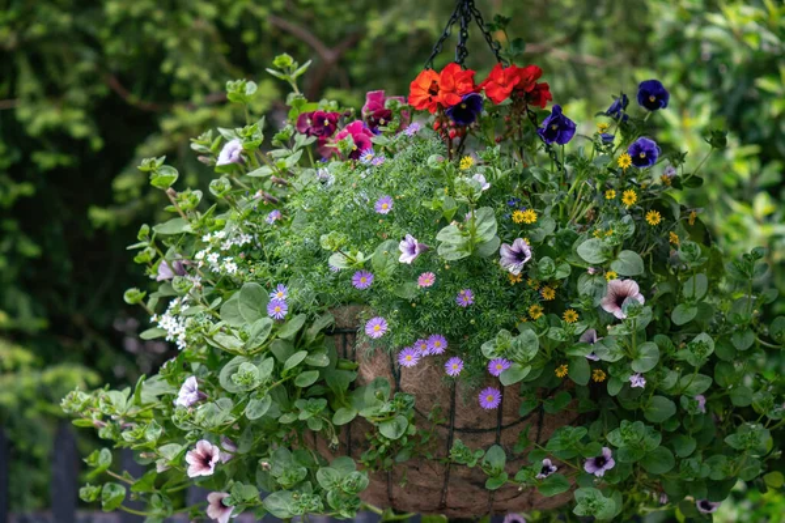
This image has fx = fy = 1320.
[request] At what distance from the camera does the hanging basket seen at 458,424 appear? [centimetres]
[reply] 147 centimetres
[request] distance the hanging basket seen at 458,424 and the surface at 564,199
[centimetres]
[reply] 29 centimetres
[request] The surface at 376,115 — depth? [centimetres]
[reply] 167 centimetres
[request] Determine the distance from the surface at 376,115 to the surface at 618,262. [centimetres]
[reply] 40 centimetres
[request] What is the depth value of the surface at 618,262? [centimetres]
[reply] 143 centimetres
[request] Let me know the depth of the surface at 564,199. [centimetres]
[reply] 152 centimetres
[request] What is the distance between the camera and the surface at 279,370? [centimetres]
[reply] 149 centimetres
